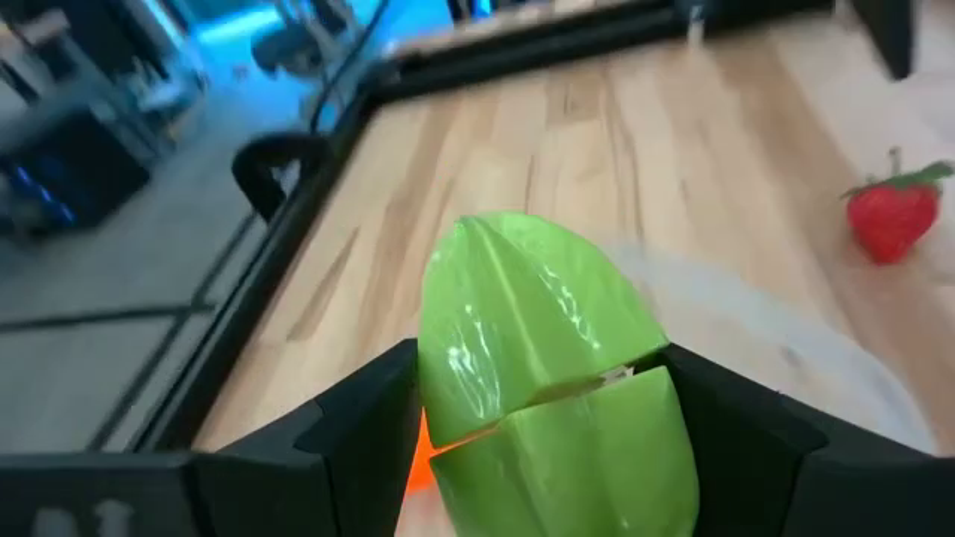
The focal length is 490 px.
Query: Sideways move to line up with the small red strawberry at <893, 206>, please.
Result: 16.6 centimetres to the right
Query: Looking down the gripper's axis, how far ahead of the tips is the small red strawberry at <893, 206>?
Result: Around 10.7 centimetres
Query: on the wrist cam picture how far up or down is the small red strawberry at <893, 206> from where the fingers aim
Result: 1.2 centimetres up
